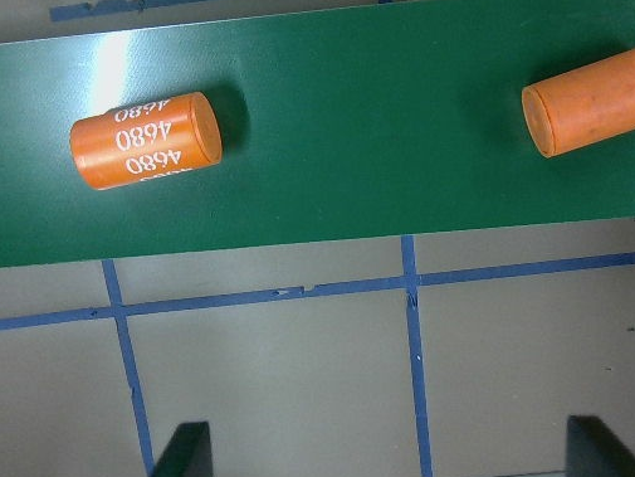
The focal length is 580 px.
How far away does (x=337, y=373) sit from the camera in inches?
19.72

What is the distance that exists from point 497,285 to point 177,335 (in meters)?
0.269

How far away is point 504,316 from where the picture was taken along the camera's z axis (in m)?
0.476

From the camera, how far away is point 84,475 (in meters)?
0.547

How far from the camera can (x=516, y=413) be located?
0.499 meters

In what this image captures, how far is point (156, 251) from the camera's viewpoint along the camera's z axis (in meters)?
0.404

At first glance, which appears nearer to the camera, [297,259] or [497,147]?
[497,147]

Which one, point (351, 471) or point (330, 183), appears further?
point (351, 471)

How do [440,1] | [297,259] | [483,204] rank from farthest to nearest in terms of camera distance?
[297,259]
[483,204]
[440,1]

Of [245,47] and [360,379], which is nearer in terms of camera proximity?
[245,47]

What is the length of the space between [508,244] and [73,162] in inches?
12.82

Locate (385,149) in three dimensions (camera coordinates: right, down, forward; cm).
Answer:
(4.4, -5.8, 37.7)

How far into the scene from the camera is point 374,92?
1.212 ft

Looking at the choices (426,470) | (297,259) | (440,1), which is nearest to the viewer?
(440,1)

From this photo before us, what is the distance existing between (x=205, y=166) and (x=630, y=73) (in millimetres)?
267

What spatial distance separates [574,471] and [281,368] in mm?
379

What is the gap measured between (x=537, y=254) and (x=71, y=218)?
348mm

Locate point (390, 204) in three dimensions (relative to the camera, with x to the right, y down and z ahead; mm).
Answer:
(48, -22, 385)

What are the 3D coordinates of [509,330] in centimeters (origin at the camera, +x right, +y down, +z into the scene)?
(15.9, 7.6, 47.9)

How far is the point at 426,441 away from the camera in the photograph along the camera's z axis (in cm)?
51.2

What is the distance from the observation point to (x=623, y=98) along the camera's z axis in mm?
330

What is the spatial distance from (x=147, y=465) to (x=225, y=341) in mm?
144

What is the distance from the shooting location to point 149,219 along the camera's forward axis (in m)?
0.400
